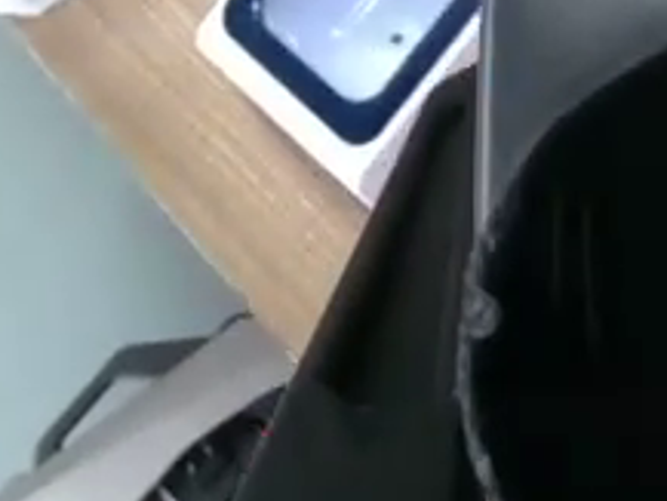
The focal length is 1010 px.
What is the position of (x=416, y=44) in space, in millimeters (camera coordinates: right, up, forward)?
(29, 73, 354)

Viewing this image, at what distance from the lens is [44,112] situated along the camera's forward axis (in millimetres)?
1410

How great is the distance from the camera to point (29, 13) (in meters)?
0.490

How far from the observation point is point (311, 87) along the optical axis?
14.56 inches

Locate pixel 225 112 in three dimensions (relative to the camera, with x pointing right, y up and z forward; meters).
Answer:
(-0.044, 0.060, 0.448)

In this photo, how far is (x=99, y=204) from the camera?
1352 millimetres

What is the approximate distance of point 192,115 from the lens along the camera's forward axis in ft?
1.487

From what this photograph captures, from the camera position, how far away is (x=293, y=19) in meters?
0.377

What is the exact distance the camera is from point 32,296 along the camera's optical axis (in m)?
1.363

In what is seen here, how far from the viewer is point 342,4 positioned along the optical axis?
37.0 cm

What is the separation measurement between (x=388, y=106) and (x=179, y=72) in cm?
13.7

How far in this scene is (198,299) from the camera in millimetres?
1275

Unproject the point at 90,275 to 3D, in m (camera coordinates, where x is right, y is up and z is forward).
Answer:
(-0.286, -0.026, 1.338)
